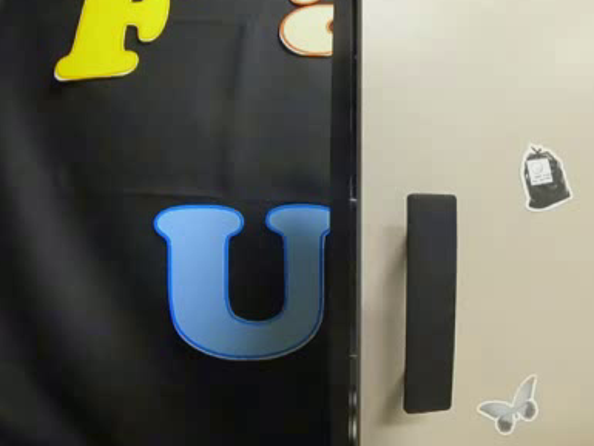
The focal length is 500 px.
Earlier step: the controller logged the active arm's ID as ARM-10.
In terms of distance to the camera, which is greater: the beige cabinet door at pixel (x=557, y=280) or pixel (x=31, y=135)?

pixel (x=31, y=135)

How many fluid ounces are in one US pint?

One US pint contains 16 US fluid ounces.

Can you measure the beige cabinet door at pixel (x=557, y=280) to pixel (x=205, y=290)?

59.4 cm

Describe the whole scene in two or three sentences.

On the left is a dark backdrop with a blue letter U, part of a yellow letter above it, and part of an orange-edged shape at the top. On the right is a beige panel with a black vertical handle. The panel has a sticker of a black bag and a sticker of a grey butterfly.

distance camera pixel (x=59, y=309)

79.4 cm

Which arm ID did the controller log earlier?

ARM-10

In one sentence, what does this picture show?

A beige door-like panel with a black handle and two stickers stands in front of a black backdrop with colorful letters on it.

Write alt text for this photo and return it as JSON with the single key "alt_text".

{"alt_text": "Beige panel with a black vertical handle and two grey stickers, beside a black backdrop with colorful letters"}

